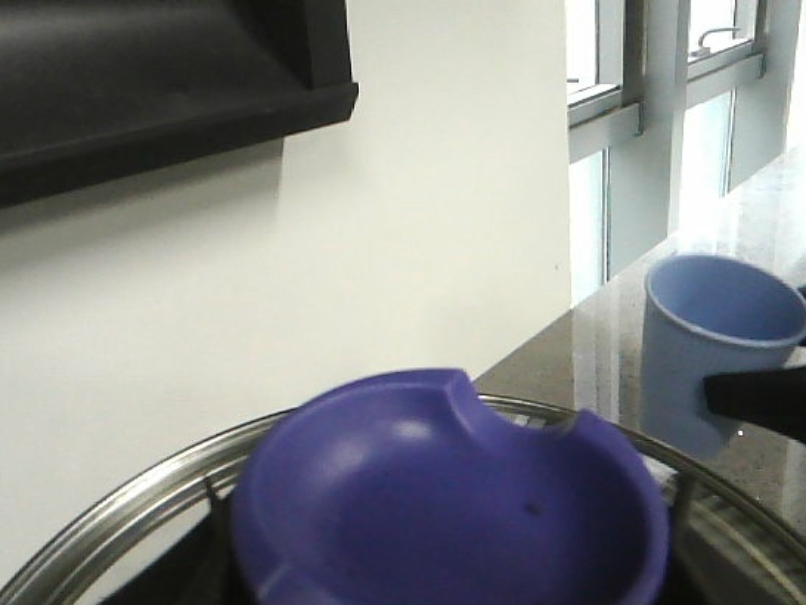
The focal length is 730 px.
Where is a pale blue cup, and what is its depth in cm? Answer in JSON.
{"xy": [721, 316], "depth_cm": 43.6}
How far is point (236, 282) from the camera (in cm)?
49.5
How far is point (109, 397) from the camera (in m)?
0.44
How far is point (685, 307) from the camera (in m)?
0.43
